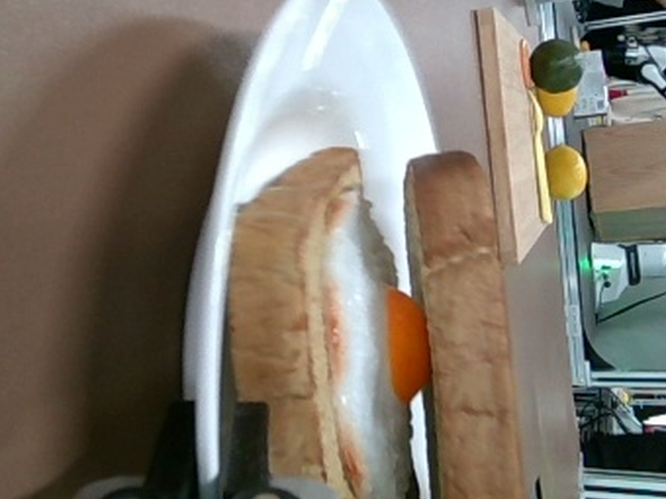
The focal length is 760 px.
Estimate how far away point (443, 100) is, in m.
0.529
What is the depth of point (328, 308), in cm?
18.1
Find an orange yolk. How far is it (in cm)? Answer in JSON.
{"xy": [408, 345], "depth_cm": 20.6}
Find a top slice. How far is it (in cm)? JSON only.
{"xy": [469, 349], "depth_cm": 18.6}
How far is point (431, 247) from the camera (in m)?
0.198
